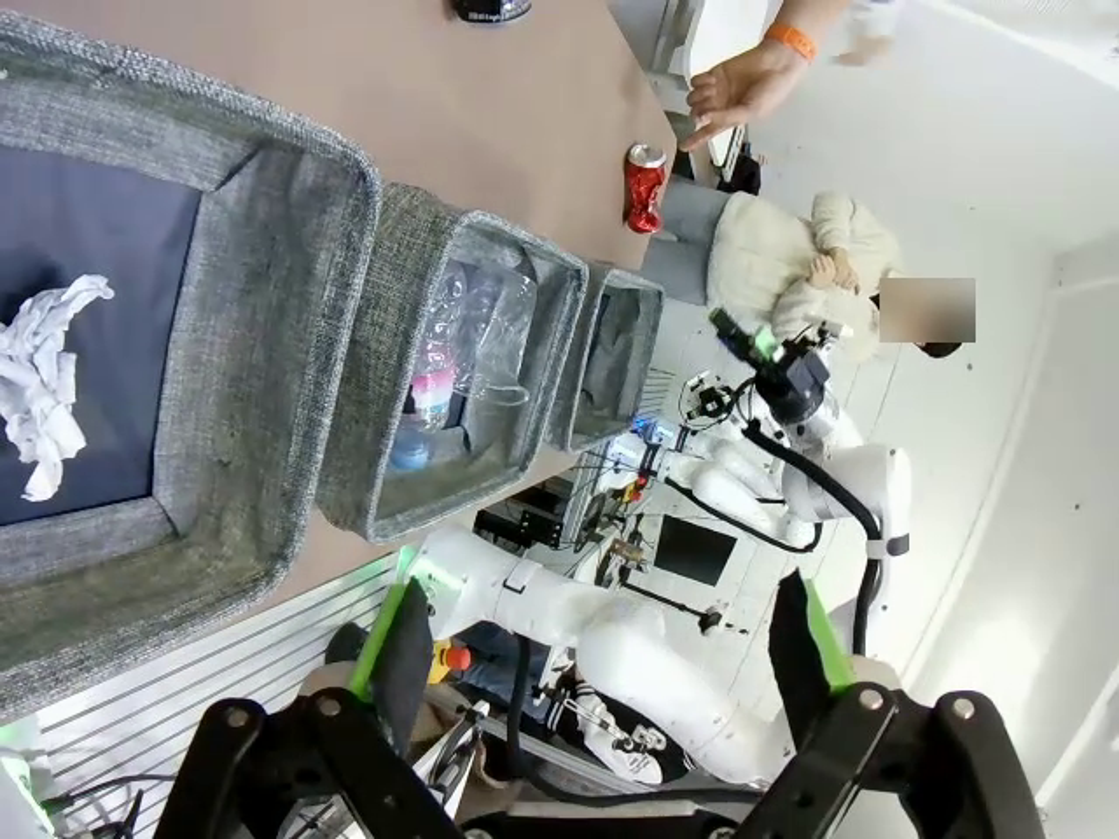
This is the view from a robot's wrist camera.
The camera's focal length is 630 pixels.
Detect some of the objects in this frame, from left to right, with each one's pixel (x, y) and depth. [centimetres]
1. crumpled white paper: [37, 378], 18.9 cm
2. gray fabric basket: [280, 249], 28.2 cm
3. gray fabric basket: [417, 233], 34.1 cm
4. clear plastic bottle: [429, 399], 44.8 cm
5. gray fabric basket: [609, 359], 94.5 cm
6. red soda can: [644, 165], 80.0 cm

